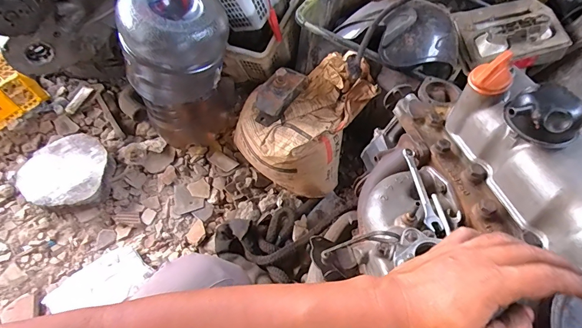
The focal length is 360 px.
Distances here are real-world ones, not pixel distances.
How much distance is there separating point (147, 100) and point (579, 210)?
98.4 cm

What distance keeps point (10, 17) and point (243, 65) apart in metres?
0.606

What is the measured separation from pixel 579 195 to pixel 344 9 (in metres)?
1.030

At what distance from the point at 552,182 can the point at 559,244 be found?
71 millimetres

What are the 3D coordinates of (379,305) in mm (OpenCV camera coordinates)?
(66, 107, 270)

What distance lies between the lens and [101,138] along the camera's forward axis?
121.9 cm

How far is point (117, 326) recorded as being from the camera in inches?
9.62

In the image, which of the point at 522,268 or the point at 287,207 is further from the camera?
the point at 287,207

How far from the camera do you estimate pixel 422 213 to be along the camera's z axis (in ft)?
1.574

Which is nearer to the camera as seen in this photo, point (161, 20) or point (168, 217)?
point (161, 20)

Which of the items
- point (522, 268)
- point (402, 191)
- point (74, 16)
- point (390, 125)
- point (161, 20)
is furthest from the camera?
point (74, 16)

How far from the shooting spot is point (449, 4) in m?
1.062

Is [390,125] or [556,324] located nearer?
[556,324]

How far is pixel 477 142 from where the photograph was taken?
50.7 cm

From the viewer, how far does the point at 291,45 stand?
120.1 centimetres

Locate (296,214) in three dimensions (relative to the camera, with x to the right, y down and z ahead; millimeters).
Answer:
(14, 143, 1013)

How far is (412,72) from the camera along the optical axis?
0.903 m

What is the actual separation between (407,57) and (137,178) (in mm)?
865

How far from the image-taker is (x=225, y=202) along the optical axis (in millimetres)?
1087

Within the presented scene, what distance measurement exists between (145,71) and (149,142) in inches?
12.35

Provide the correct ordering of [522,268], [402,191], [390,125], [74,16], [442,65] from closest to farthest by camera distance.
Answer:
[522,268] → [402,191] → [390,125] → [442,65] → [74,16]

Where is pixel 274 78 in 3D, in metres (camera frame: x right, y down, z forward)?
(-0.043, -0.225, 0.941)

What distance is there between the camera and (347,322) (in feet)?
0.876
